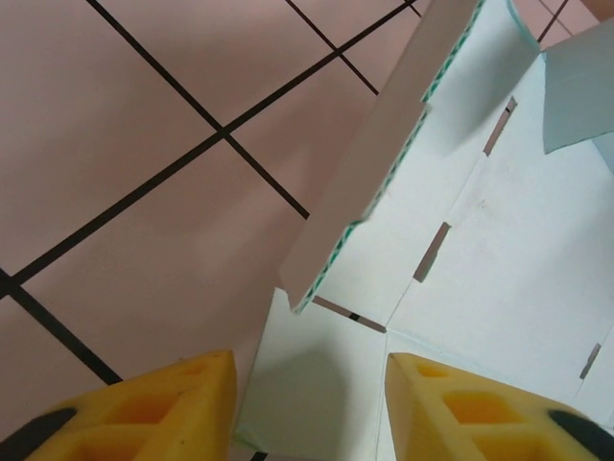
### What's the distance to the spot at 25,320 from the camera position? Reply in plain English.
The spot at 25,320 has a depth from the camera of 11.8 centimetres.

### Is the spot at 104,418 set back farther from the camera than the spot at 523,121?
no

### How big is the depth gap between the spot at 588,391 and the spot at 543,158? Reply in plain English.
Seen from the camera, the spot at 588,391 lies further off than the spot at 543,158 by about 5.4 centimetres.

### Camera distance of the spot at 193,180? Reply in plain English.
In this image, the depth of the spot at 193,180 is roughly 15.9 centimetres.

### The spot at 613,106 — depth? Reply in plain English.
The scene depth at the spot at 613,106 is 9.3 centimetres.

